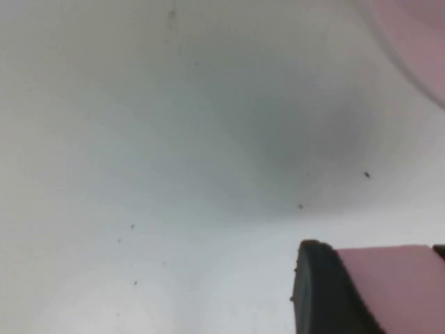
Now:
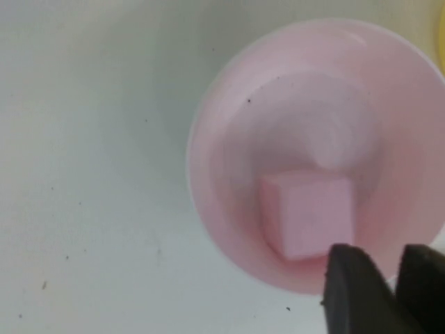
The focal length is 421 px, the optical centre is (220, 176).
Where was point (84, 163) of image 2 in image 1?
out of view
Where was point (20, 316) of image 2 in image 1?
out of view
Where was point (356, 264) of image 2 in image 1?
on the gripper
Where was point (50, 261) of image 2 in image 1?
out of view
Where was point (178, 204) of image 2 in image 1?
out of view
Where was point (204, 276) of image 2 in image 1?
[270, 59]
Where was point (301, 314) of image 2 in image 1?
[407, 167]
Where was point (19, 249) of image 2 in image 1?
out of view
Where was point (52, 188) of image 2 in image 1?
out of view
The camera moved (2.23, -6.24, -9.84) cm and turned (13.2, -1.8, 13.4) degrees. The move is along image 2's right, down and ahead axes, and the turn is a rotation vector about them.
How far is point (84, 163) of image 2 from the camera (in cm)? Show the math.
Match in image 1: out of view, so can't triangulate
Depth ≈ 21.7 cm
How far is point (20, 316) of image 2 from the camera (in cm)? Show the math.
Match in image 1: out of view, so can't triangulate
Depth ≈ 22.5 cm
